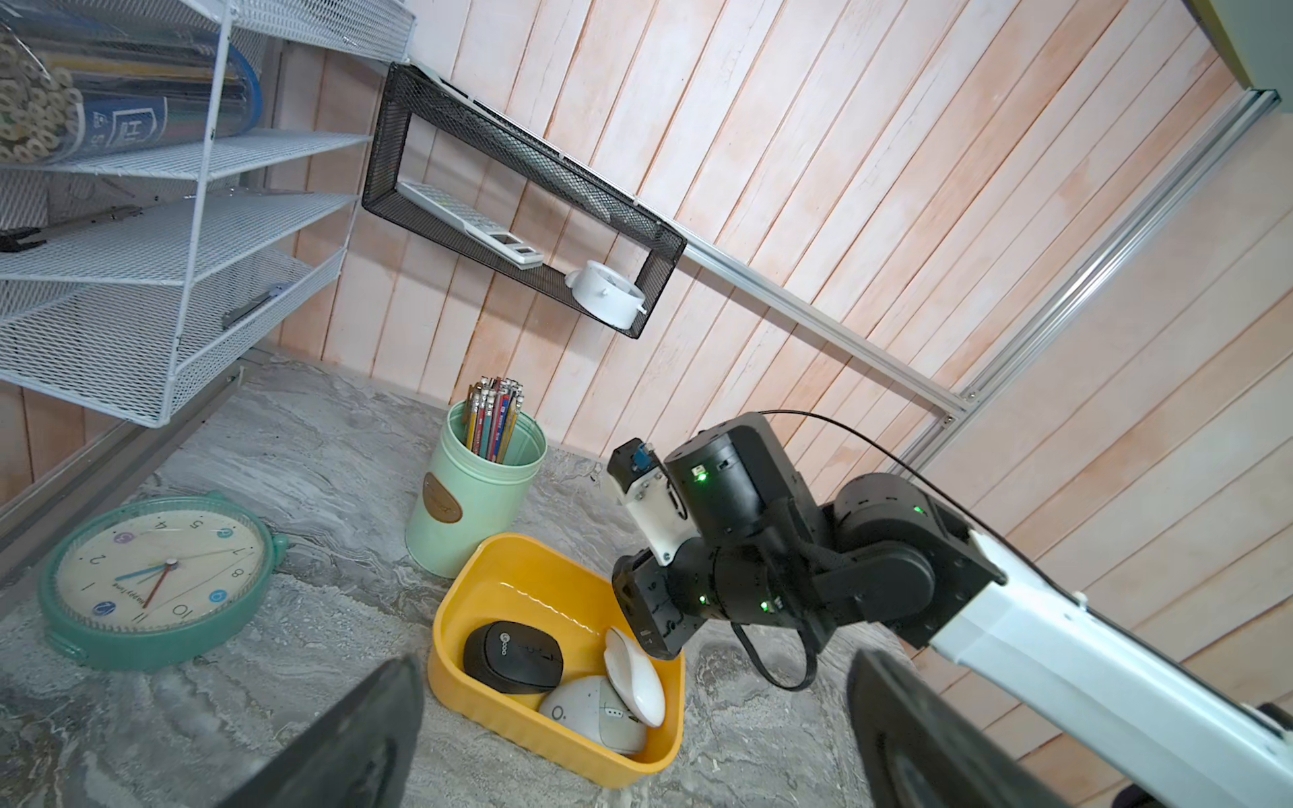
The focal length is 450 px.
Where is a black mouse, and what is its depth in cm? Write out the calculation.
Location: (509, 654)
Opposite edges: (465, 645), (562, 672)
Span in the image = sqrt((562 - 465)^2 + (672 - 645)^2) = 101 px
Physical span: about 9.4 cm
Distance = focal length * physical span / span in the image = 450 * 9.4 / 101 = 41.9 cm
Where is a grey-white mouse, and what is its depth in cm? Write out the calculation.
Location: (586, 705)
Opposite edges: (557, 687), (645, 733)
Span in the image = sqrt((645 - 557)^2 + (733 - 687)^2) = 99 px
Physical span: about 9.1 cm
Distance = focal length * physical span / span in the image = 450 * 9.1 / 99 = 41.4 cm
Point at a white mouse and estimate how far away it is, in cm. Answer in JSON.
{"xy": [630, 668], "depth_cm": 43.2}
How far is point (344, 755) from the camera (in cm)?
7.2
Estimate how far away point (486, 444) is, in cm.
45.2
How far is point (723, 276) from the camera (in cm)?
64.6
